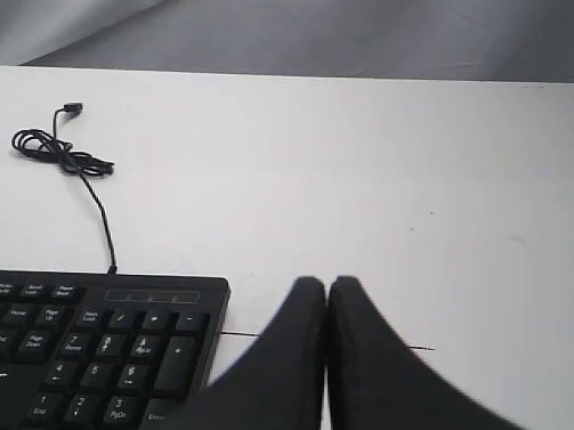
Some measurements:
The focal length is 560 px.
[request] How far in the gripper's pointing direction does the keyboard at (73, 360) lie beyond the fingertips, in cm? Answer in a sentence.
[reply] Along the gripper's pointing direction, the keyboard at (73, 360) lies ahead of the fingertips by 15.1cm.
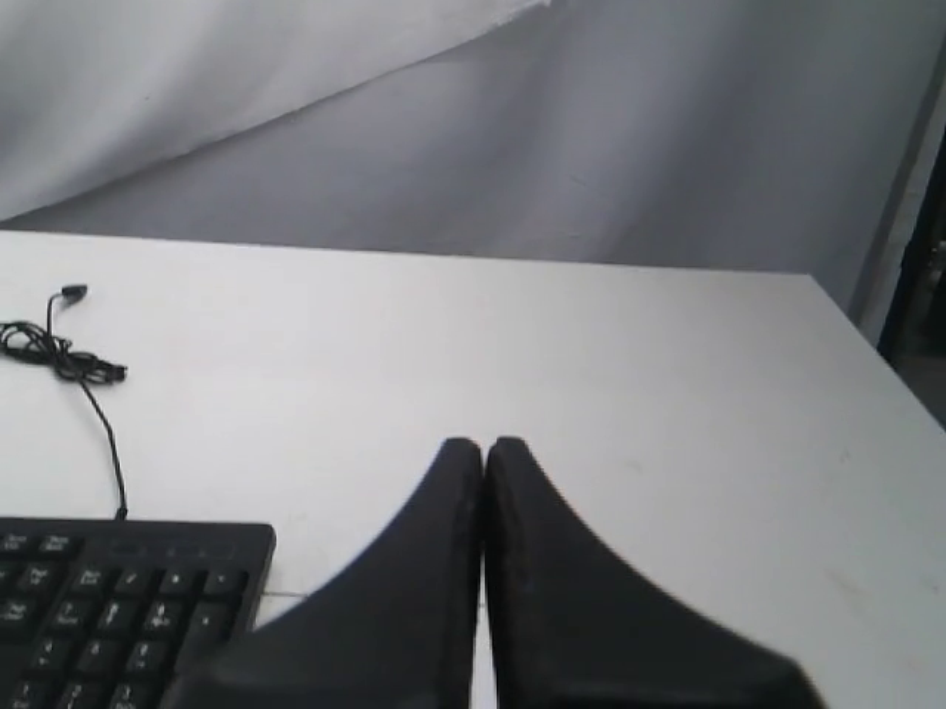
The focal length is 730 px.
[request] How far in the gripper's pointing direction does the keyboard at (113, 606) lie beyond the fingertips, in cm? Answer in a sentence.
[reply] Along the gripper's pointing direction, the keyboard at (113, 606) lies ahead of the fingertips by 15.4cm.
